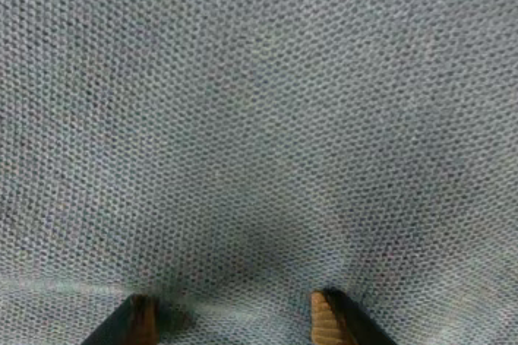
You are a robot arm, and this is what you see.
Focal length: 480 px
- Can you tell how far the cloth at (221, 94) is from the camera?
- Maybe 3.0 inches.
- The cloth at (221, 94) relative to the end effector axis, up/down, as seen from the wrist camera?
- Moving 1.8 inches up aligns it.
